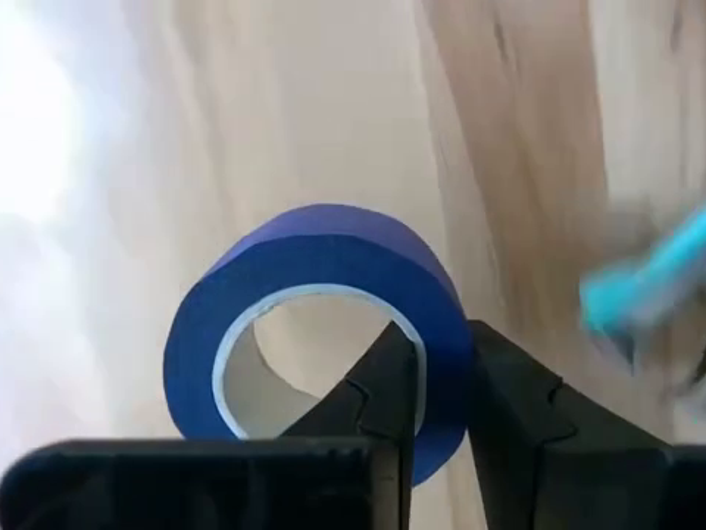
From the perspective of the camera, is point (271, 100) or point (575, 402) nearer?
point (575, 402)

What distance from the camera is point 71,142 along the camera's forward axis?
0.167 meters

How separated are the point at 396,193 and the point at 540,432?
0.091 metres

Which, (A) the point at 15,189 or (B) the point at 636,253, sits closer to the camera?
(B) the point at 636,253

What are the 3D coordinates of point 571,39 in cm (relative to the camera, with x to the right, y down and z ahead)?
(5.6, -5.8, 11.8)

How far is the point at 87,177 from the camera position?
168 millimetres

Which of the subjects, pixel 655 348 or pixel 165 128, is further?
pixel 165 128

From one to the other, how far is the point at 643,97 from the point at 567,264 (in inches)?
1.84

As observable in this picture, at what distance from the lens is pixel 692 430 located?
0.127 meters

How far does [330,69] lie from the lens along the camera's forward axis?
13.8cm

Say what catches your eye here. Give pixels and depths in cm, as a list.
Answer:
- blue tape roll (318, 318): 15.4 cm

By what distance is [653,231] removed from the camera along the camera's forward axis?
120mm

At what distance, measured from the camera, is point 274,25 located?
0.459 feet

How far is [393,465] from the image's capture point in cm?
6.0

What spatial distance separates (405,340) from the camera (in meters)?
0.091

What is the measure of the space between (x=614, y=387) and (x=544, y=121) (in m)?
0.078

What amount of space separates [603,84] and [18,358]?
22.4 centimetres

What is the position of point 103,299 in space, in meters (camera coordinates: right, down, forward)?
(-0.088, 0.012, 0.176)
